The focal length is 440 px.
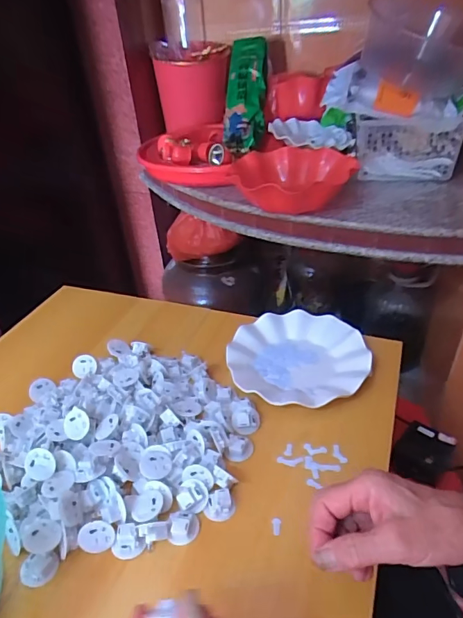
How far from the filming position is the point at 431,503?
304 millimetres

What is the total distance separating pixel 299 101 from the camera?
42.52 inches

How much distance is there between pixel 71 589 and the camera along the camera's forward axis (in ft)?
1.213

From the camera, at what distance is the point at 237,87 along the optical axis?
39.30 inches

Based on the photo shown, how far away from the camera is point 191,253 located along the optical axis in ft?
3.766

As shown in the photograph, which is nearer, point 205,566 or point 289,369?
point 205,566

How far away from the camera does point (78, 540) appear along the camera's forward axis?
390 mm

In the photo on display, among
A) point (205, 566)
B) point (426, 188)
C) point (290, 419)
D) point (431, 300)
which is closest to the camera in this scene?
point (205, 566)

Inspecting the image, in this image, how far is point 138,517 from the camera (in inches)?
15.86

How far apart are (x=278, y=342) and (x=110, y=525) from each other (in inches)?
13.14

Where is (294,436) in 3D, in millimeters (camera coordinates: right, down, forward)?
(73, 147, 498)

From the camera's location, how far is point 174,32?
128.8 cm

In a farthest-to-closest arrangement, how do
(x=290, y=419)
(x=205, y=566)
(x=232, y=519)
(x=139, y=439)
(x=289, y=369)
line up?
(x=289, y=369)
(x=290, y=419)
(x=139, y=439)
(x=232, y=519)
(x=205, y=566)

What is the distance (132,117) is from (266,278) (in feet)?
2.013

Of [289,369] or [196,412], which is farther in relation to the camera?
[289,369]

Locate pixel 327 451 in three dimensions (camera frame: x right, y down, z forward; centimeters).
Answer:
(10.5, 15.8, 47.6)

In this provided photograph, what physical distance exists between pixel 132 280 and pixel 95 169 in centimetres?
36.6

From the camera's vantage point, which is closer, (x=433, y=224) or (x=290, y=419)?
(x=290, y=419)

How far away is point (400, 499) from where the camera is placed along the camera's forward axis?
1.013 ft

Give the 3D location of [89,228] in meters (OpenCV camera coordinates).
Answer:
(-0.417, -0.236, 1.296)

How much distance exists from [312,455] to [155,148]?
0.815m

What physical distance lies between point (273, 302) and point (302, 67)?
26.66 inches

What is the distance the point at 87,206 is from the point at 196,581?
1.102 meters
